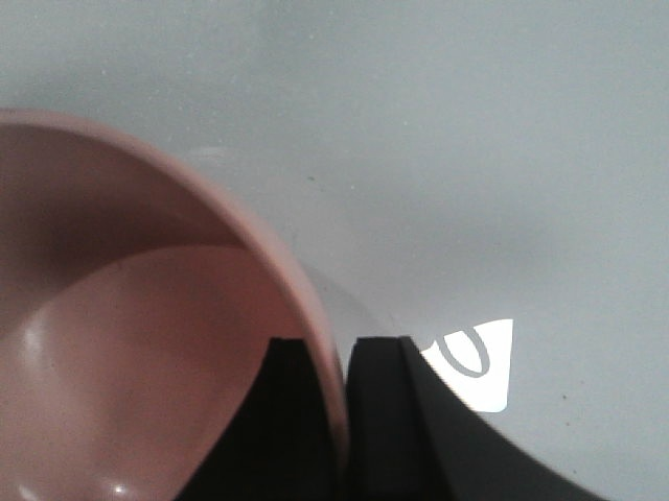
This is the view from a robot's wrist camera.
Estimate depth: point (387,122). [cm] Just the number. 16.9
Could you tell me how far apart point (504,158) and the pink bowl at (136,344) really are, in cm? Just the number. 13.1
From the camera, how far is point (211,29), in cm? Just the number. 17.0
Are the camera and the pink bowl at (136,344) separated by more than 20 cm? No.
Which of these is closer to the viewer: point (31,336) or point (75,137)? point (75,137)
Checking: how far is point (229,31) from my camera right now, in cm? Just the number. 17.0
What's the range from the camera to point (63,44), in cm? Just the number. 17.3
